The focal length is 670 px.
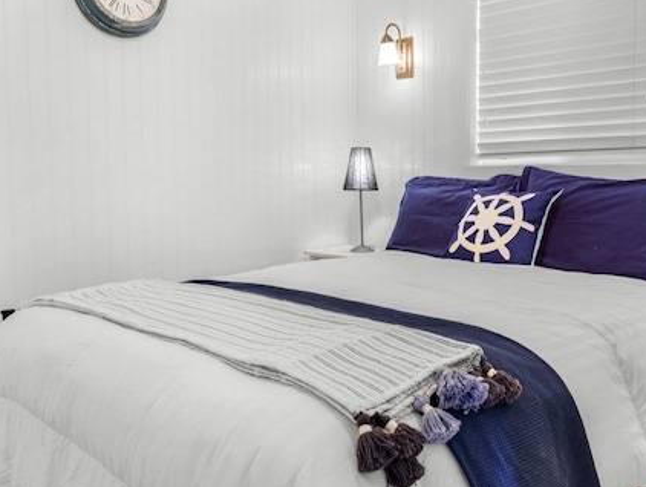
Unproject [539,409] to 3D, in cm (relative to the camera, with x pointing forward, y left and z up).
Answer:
(137, -44, -33)

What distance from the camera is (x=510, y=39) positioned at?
321cm

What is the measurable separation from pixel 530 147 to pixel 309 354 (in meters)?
2.15

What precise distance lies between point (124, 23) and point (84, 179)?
2.37 ft

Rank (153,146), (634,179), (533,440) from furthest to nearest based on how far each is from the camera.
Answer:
(153,146), (634,179), (533,440)

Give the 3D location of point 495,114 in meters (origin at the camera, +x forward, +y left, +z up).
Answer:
(3.31, -0.86, 0.65)

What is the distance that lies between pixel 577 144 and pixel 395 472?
7.55 ft

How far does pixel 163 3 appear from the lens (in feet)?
10.3

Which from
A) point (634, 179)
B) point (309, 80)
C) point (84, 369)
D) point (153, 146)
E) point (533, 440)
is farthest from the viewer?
point (309, 80)

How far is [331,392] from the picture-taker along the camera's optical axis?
121 cm

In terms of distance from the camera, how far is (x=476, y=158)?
3.40m

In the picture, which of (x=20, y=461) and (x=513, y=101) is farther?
(x=513, y=101)

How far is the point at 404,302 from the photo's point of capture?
1.99m

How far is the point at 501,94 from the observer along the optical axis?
3.27m

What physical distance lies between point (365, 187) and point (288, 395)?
253 cm

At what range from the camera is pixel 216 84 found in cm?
341

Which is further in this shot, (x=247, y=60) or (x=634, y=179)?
(x=247, y=60)

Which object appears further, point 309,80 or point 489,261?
point 309,80

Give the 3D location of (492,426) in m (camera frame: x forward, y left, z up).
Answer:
(1.28, -0.32, -0.34)

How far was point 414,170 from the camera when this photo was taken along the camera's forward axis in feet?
12.2

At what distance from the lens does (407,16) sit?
3.66 m

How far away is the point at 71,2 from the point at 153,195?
0.92 m

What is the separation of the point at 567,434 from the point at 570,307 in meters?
0.56
